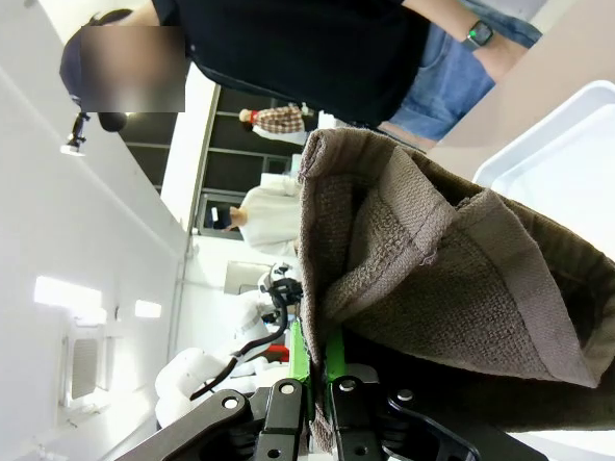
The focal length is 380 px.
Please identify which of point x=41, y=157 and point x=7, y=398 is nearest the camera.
point x=7, y=398
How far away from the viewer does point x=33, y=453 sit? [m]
1.63
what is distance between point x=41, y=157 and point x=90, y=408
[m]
1.99
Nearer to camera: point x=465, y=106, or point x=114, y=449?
point x=465, y=106
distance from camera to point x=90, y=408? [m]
2.51
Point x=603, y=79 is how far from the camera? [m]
0.28
